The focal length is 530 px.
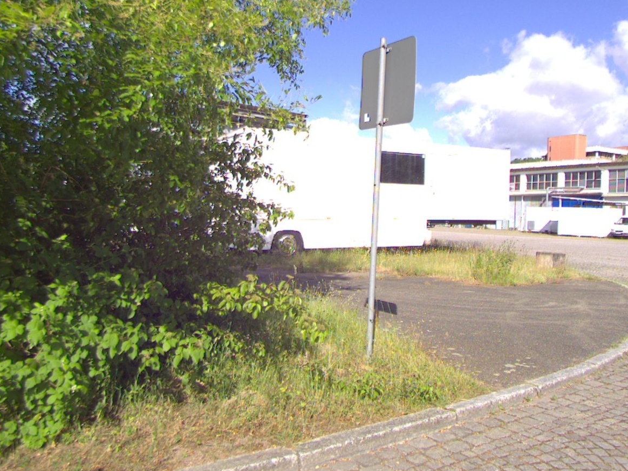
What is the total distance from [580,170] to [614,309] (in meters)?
56.4

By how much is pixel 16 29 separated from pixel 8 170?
272 centimetres

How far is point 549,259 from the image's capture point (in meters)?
16.0

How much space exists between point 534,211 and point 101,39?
200 ft

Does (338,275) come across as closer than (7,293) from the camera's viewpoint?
No

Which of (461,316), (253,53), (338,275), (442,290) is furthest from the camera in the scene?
(338,275)

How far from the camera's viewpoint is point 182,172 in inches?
138

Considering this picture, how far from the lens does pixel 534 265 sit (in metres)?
14.3

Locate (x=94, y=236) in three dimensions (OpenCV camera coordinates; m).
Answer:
(-1.96, 0.01, 4.70)

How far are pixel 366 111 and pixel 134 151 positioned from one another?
9.19 feet

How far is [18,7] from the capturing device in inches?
75.1

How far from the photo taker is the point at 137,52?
9.49ft

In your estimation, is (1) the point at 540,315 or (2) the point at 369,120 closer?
(2) the point at 369,120

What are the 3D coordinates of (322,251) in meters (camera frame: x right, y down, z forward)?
(0.23, 0.42, 14.98)

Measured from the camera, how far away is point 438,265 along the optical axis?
13.4 m

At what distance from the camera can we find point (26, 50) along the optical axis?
2.04 meters

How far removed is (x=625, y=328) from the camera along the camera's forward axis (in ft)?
23.6

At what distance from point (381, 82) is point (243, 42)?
270 centimetres

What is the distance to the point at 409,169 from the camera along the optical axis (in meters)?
19.1

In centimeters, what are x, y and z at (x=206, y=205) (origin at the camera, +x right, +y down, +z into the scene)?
(-99, -27, 486)

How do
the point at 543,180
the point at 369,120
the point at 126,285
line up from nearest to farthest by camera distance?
1. the point at 126,285
2. the point at 369,120
3. the point at 543,180

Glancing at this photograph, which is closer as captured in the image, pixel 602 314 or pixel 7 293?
pixel 7 293

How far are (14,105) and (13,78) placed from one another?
89.8 inches
